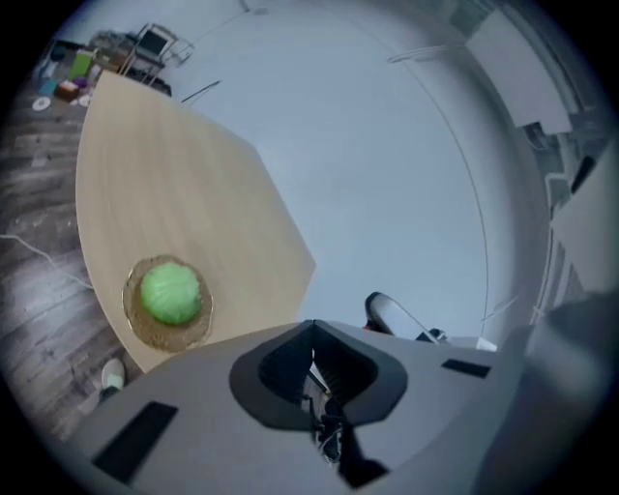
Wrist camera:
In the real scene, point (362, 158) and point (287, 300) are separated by 937 millimeters, point to point.
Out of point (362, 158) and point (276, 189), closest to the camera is point (362, 158).
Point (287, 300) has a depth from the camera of 540 millimeters.
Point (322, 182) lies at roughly 920 millimeters from the camera.
